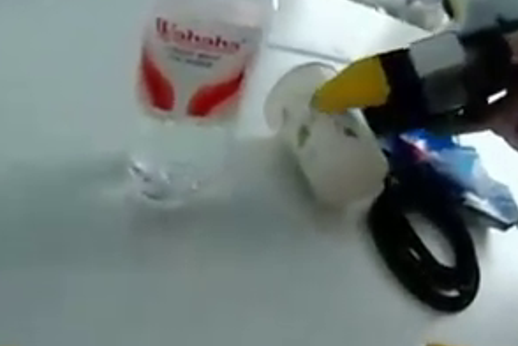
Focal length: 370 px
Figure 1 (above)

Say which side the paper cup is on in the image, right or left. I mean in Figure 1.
Right.
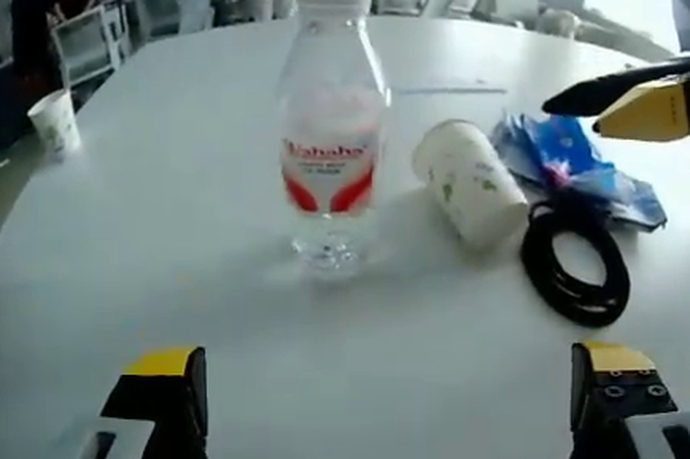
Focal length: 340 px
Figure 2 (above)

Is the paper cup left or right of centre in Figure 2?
Right.
